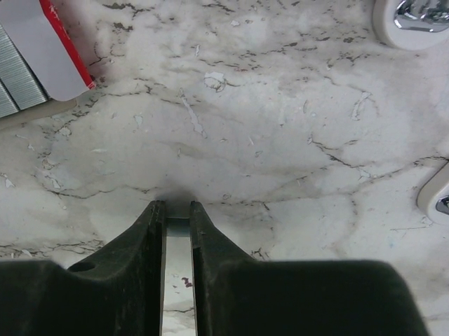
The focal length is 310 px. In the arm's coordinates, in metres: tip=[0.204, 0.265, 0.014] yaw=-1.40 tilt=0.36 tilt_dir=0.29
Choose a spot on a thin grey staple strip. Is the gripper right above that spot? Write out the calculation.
Thin grey staple strip: pixel (177, 224)
Where the gripper would land: (178, 205)
Offset right in the image ≈ -0.001 m
Offset up in the image ≈ -0.011 m
Image right, in the arm's axes = (cos(yaw), sin(yaw)) = (cos(-1.40), sin(-1.40)) = (0.170, -0.985)
Image up, in the arm's axes = (-sin(yaw), cos(yaw)) = (0.985, 0.170)
Move = offset right × image right + offset up × image up = -0.001 × (0.170, -0.985) + (-0.011) × (0.985, 0.170) = (-0.011, -0.001) m
Goal = tip + move = (0.204, 0.265) + (-0.011, -0.001) = (0.193, 0.264) m
Length of the move = √((-0.011)² + (-0.001)²) = 0.011 m
Lined up (within 0.02 m)? 0.011 < 0.02, so yes
